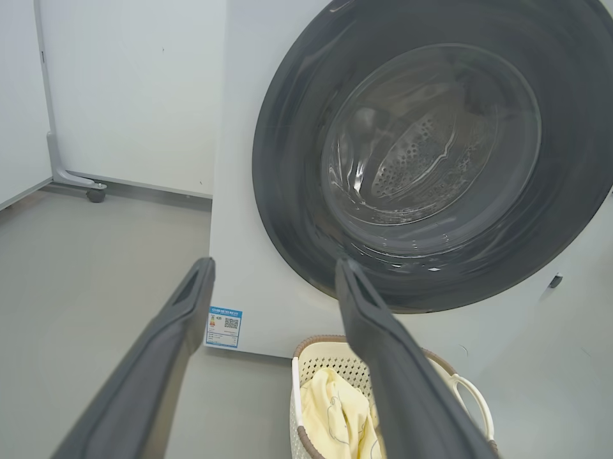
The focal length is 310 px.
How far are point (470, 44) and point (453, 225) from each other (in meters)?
0.26

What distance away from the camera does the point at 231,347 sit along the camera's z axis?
60.5 centimetres

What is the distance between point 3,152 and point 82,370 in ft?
2.12

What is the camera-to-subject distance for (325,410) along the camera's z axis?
1.585 ft

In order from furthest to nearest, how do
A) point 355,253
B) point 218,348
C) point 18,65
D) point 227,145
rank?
point 18,65
point 218,348
point 355,253
point 227,145

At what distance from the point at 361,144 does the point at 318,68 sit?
0.449 ft

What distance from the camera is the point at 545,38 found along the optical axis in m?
0.35

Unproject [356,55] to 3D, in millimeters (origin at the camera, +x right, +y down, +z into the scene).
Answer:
(57, -198, 359)

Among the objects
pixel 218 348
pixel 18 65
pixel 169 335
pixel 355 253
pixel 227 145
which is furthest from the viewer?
pixel 18 65

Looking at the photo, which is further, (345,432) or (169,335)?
(345,432)

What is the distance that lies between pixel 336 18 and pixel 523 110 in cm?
27.5

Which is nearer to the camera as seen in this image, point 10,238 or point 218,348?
point 218,348

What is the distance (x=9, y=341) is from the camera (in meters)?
0.54

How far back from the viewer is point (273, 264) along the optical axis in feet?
1.67

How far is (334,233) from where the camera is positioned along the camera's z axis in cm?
48.0

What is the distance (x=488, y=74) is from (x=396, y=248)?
26.7 cm

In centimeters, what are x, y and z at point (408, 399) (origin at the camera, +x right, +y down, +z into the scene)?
(2.0, 3.4, 6.5)

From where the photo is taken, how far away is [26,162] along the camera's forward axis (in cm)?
82.3

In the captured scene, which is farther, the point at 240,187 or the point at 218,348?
the point at 218,348

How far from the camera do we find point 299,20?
1.113 ft

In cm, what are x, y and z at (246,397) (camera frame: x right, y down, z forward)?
(-10.9, 30.4, 56.5)

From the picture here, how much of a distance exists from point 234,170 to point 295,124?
108mm

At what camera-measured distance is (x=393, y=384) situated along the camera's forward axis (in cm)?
6.9
